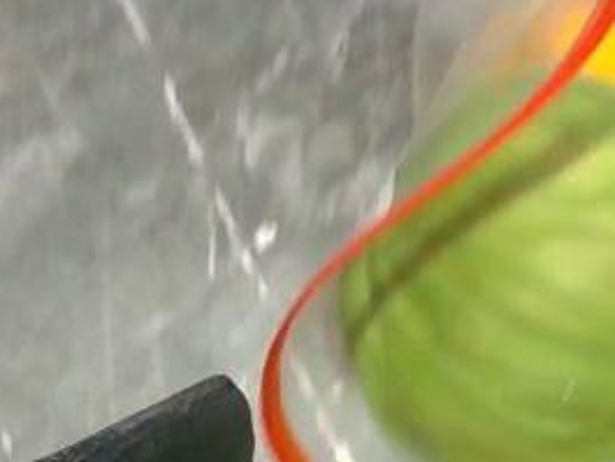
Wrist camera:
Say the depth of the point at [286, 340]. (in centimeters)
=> Approximately 36.8 cm.
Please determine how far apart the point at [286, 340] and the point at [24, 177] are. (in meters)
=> Approximately 0.100 m.
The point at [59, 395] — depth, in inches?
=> Approximately 13.9 in.
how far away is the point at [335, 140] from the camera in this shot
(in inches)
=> Approximately 15.1 in.
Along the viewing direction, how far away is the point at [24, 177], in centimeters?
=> Approximately 36.2 cm.
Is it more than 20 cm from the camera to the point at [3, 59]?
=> Yes.
